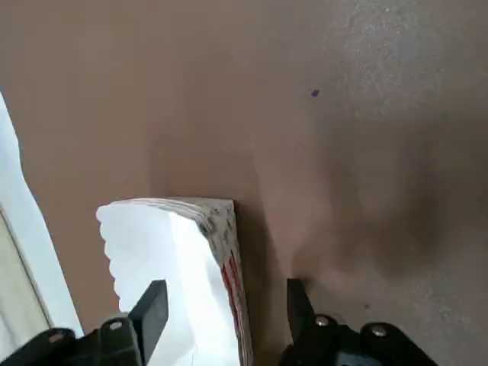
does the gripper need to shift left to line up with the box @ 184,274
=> yes
